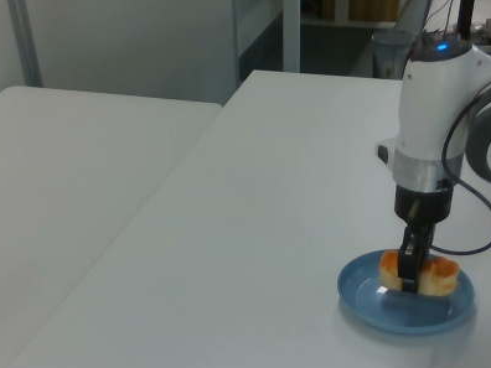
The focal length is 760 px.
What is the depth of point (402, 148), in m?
0.967
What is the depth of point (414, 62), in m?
0.905
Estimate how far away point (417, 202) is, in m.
1.001
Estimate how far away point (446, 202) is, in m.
1.005
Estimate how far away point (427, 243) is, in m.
1.047
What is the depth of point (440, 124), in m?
0.919
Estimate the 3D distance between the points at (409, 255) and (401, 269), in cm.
3.8
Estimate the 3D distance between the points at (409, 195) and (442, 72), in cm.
17.4
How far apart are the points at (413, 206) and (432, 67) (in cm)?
19.3
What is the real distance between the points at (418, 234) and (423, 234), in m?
0.012
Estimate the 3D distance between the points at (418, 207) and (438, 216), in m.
0.031
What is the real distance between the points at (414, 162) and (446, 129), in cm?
5.9
